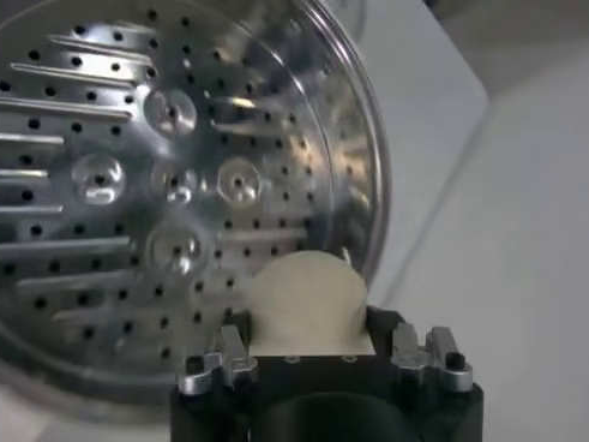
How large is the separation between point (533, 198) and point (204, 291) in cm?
39.9

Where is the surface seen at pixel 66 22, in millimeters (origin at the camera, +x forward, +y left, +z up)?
(270, 155, 135)

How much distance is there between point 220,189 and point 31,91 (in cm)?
14.0

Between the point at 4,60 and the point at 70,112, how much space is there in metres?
0.05

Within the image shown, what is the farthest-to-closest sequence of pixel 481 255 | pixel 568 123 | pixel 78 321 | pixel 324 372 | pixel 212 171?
pixel 568 123
pixel 481 255
pixel 212 171
pixel 78 321
pixel 324 372

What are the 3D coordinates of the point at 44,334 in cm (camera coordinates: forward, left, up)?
(25.7, 16.3, -7.4)

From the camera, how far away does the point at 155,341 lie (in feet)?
0.94

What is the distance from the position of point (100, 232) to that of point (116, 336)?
0.07 metres

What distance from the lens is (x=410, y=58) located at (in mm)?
562

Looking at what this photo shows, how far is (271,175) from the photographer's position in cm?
33.7

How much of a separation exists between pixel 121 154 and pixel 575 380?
40.1 cm

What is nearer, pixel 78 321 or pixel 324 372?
pixel 324 372

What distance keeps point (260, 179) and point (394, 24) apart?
0.36 m

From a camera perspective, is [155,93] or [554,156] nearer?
[155,93]

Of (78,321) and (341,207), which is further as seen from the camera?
(341,207)

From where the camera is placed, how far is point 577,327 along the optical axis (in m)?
0.34

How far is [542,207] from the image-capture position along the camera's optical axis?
0.45 meters

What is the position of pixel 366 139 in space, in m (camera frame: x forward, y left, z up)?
(0.312, -0.056, 0.063)

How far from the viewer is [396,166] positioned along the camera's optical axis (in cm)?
53.6

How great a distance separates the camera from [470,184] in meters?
0.57

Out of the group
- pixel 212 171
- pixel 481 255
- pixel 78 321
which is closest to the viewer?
pixel 78 321

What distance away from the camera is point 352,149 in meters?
0.33

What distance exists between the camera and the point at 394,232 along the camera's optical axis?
52.9 cm
